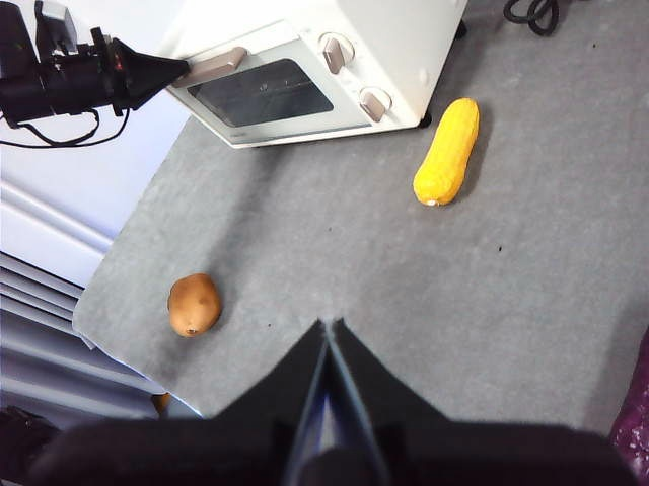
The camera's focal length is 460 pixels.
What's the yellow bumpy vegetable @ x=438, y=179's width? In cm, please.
3.9 cm
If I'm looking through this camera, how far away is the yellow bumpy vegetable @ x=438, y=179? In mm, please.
443 mm
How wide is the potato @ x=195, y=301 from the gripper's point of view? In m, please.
0.063 m
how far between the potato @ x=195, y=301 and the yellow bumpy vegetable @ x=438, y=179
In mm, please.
329 mm
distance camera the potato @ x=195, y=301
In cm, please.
56.8 cm
